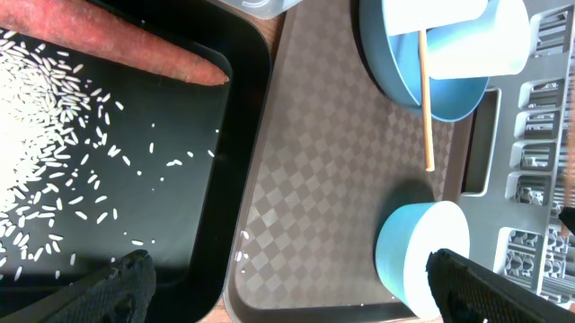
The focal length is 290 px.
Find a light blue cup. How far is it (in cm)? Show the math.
Position in the image: (424, 228)
Edge pixels: (398, 297), (445, 201)
Size in pixels = sqrt((445 - 398)^2 + (297 - 201)^2) = 107 px
True size: about 10.4 cm
Distance from the camera = focal length * true size / size in pixels = 290 * 10.4 / 107 = 28.2 cm
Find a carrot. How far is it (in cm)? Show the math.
Position in the image: (68, 22)
Edge pixels: (108, 59), (120, 18)
Size in pixels = sqrt((120 - 108)^2 + (59 - 18)^2) = 43 px
True size: about 2.2 cm
Distance from the camera = focal length * true size / size in pixels = 290 * 2.2 / 43 = 14.8 cm
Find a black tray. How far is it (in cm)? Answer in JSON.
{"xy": [182, 211], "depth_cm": 19.5}
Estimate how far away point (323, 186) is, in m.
0.264
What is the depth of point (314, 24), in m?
0.250
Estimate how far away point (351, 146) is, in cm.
28.1
